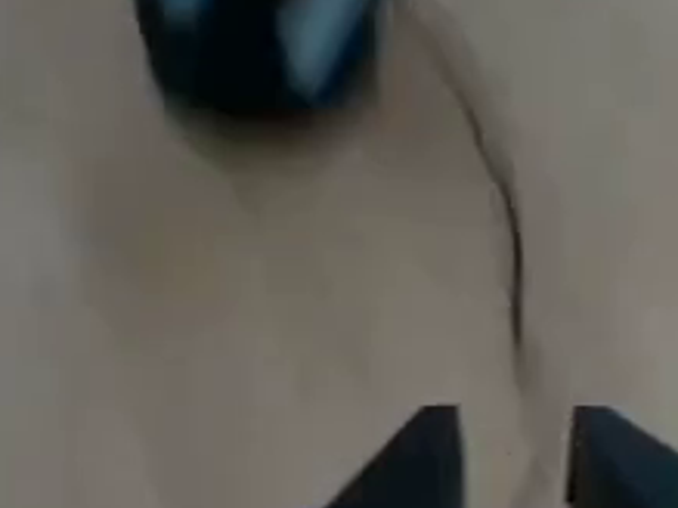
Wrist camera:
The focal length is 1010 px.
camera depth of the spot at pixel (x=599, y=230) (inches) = 10.7
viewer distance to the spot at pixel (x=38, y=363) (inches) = 10.1
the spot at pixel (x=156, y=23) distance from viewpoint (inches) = 10.5
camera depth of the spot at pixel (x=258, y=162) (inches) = 11.1
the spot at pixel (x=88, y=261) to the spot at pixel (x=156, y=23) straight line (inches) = 2.6
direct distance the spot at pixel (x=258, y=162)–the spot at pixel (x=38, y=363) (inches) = 3.1
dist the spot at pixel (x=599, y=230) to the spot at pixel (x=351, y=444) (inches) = 3.6
